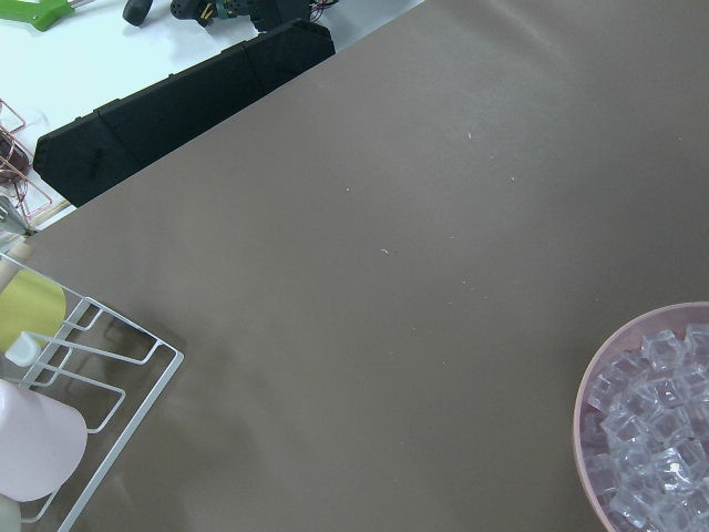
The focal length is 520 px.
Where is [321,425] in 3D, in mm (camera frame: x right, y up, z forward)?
(-30, -141, 464)

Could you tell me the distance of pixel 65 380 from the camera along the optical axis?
513 millimetres

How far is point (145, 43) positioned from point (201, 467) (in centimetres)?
69.9

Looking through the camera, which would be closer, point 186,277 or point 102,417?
point 102,417

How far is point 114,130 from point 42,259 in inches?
6.76

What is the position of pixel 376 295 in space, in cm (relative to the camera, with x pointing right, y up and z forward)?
(2.1, -2.6, 50.7)

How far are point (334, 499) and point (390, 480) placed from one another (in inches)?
1.99

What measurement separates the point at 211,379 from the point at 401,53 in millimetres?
438

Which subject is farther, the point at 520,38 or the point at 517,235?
the point at 520,38

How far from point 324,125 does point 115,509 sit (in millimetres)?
444

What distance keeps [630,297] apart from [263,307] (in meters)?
0.349

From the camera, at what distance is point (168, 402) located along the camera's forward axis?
1.612 feet

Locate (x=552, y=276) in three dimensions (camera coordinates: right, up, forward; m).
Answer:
(0.188, -0.007, 0.491)

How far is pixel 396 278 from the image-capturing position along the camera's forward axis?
1.677 feet

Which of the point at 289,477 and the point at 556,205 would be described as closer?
the point at 289,477

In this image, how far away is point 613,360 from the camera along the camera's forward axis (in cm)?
39.1

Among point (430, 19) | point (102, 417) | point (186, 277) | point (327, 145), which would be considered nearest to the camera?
point (102, 417)

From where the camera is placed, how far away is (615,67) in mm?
578

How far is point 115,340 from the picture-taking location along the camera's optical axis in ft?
1.718

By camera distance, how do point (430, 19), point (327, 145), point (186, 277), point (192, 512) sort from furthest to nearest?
point (430, 19), point (327, 145), point (186, 277), point (192, 512)

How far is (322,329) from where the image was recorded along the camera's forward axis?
500 millimetres

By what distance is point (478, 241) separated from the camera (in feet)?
1.690

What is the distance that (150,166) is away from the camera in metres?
0.610
